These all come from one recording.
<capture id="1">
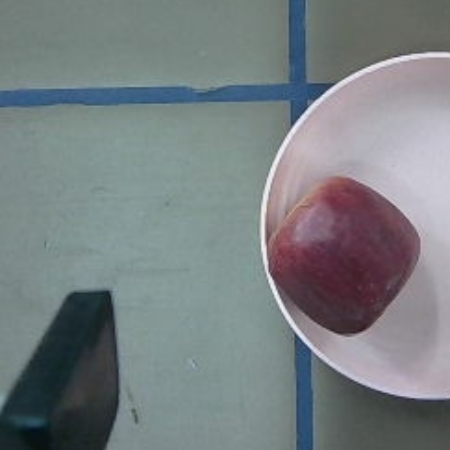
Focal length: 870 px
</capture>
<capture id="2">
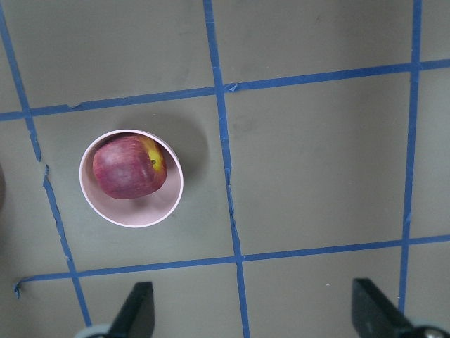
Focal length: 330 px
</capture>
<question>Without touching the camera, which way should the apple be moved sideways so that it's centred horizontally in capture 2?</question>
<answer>Right.</answer>
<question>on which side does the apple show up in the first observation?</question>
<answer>Right.</answer>
